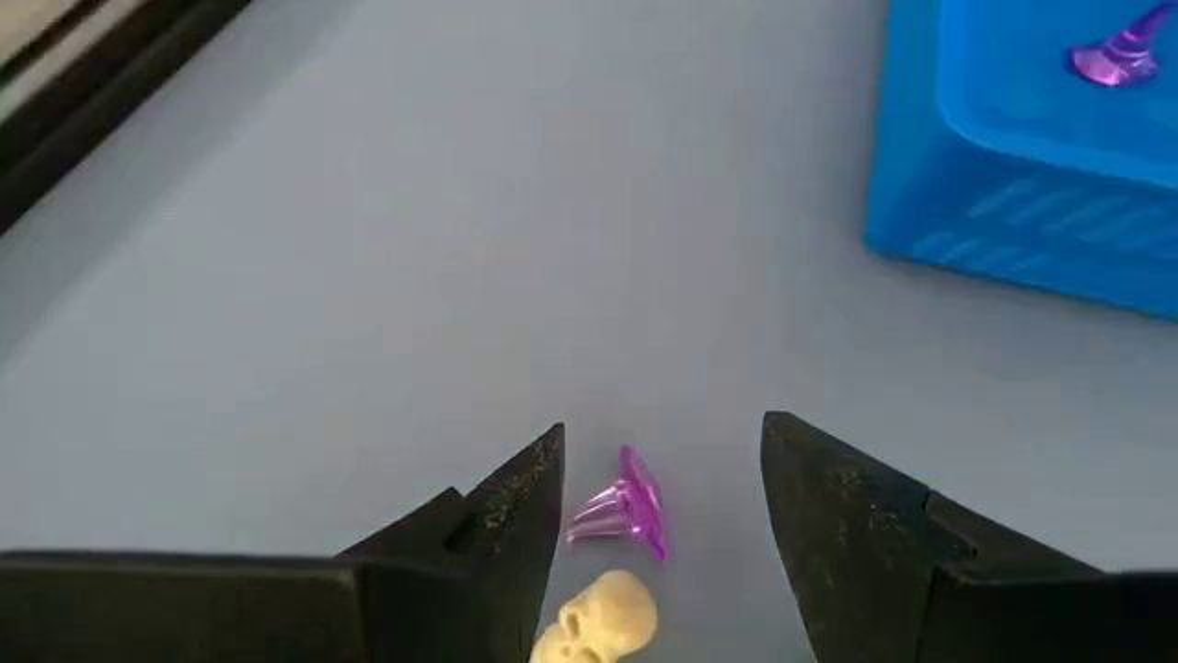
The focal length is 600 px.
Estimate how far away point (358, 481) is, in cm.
12.6
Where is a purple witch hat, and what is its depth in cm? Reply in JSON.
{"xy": [623, 507], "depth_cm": 12.3}
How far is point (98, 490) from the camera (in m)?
0.12
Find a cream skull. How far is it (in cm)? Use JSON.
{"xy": [599, 617], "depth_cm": 10.7}
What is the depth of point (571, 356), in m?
0.14
